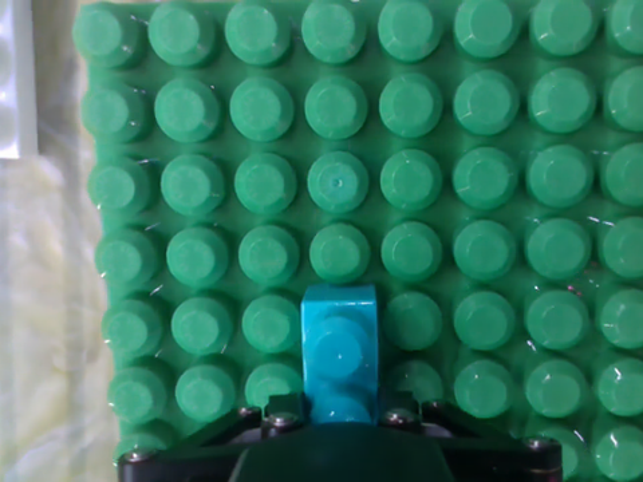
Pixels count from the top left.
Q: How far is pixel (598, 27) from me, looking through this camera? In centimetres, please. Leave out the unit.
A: 24.9
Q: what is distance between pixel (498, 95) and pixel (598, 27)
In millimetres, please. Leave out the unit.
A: 50
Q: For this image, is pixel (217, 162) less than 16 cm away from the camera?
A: no
